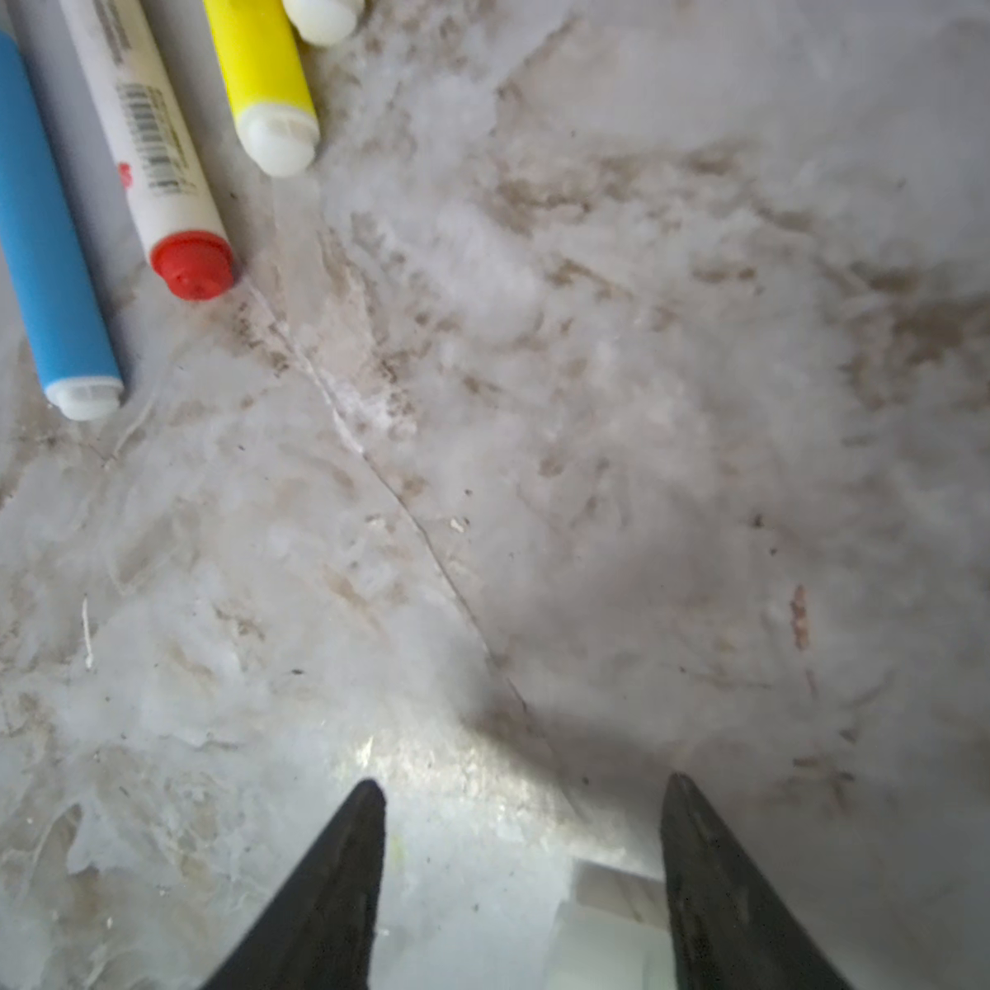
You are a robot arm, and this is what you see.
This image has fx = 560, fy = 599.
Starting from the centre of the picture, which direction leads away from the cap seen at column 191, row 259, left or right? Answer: right
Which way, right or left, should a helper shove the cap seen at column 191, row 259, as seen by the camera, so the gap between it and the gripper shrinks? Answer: right
